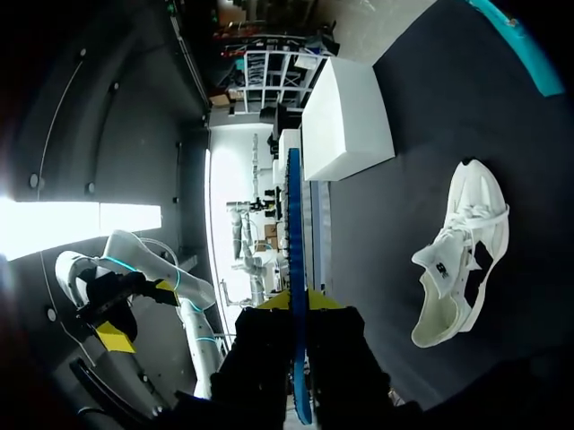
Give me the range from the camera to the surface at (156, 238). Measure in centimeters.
Roughly 304.9 cm.
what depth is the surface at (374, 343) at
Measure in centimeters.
Roughly 49.2 cm.
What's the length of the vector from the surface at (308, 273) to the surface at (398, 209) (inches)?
Roughly 42.1 in.
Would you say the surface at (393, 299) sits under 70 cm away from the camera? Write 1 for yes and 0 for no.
1
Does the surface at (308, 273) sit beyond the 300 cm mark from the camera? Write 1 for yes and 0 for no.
0
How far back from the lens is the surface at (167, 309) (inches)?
Roughly 114.3 in.
